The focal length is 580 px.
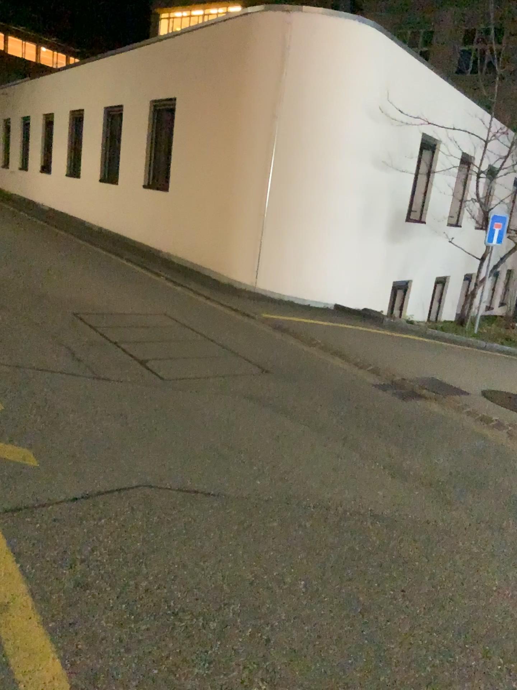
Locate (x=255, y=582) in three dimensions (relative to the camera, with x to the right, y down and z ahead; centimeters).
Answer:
(-1, 107, 251)

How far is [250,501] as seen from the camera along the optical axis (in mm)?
3166

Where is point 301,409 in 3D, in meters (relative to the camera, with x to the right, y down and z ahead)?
(0.36, 0.59, 4.73)

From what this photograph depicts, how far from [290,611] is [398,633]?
0.45 m

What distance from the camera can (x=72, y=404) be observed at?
13.1 feet

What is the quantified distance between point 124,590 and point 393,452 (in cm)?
243

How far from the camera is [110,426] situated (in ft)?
12.4

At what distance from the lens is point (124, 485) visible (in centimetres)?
311

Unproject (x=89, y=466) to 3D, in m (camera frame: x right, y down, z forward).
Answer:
(-0.95, 0.72, 3.24)

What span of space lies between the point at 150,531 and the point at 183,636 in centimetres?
67

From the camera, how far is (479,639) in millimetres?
2416

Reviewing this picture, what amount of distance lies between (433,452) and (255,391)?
1.54 meters

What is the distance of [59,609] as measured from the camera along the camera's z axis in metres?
2.17

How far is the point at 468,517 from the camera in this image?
11.2 ft

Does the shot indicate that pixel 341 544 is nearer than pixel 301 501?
Yes

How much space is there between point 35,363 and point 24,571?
8.37 ft

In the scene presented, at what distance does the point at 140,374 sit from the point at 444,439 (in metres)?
2.56

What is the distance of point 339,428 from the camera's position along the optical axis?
177 inches

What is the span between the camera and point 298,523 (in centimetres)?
304
